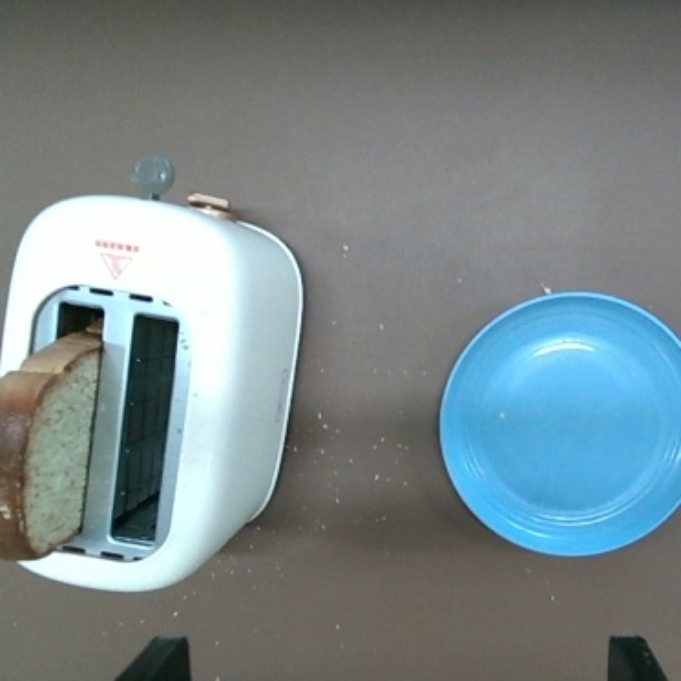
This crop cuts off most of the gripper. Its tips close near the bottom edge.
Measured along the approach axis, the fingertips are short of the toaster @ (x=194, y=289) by 22.1 cm.
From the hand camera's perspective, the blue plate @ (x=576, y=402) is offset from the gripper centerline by 1.5 cm up.
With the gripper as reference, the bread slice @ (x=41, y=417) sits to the left.
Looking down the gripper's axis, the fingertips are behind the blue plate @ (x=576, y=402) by 37.6 cm.
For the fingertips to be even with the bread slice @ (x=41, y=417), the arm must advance 16.7 cm.
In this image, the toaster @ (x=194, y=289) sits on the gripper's left.
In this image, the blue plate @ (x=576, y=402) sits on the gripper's right.
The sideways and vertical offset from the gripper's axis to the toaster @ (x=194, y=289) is 12.4 cm left and 9.4 cm up.
